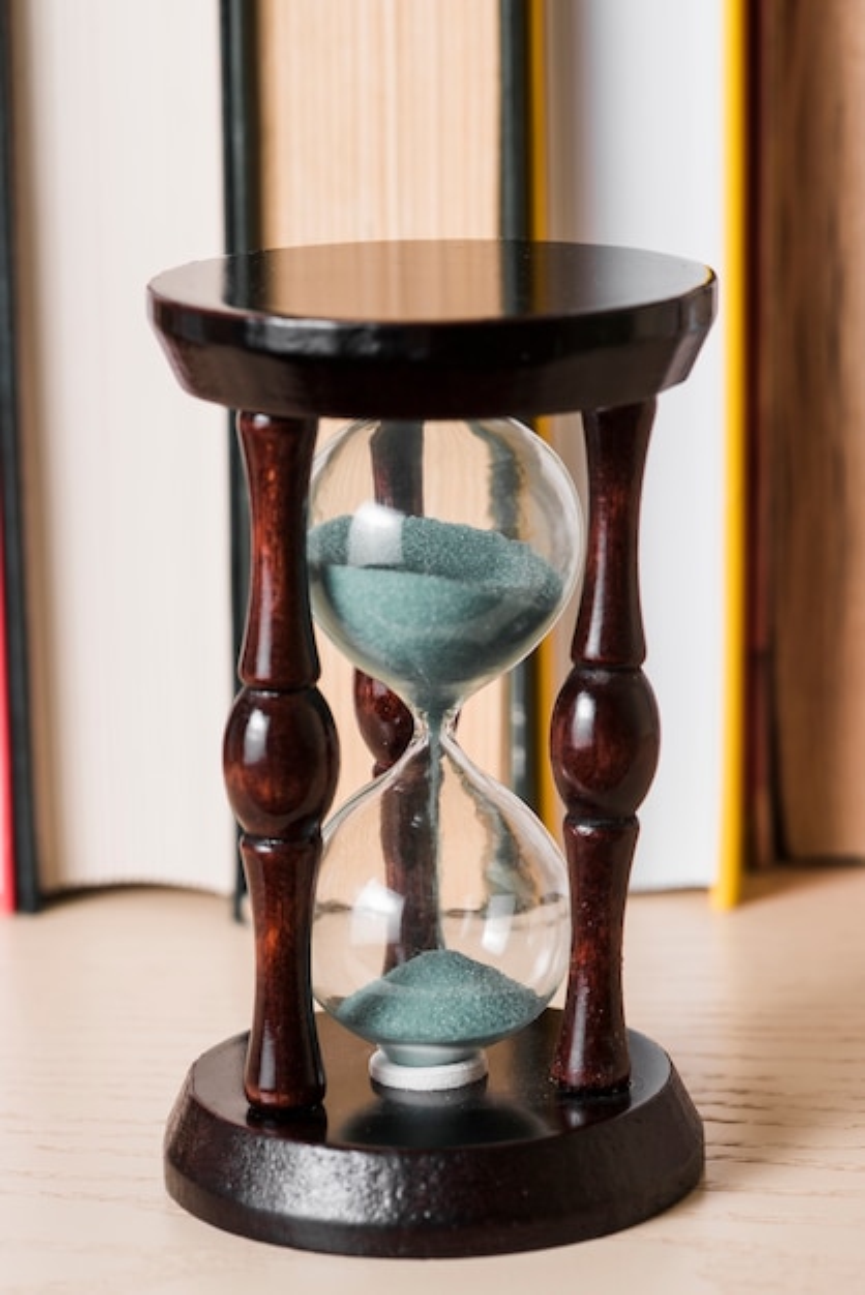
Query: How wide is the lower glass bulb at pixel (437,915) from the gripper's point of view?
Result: About 32 millimeters.
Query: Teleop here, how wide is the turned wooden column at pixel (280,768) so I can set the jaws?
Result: About 14 millimeters.
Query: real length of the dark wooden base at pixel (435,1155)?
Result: About 68 millimeters.
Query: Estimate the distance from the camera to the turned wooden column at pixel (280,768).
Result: About 476 millimeters.
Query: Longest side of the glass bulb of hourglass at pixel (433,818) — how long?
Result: About 85 millimeters.
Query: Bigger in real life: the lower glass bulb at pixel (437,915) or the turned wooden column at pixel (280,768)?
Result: The turned wooden column.
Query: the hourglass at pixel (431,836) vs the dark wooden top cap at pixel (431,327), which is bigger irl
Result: The hourglass.
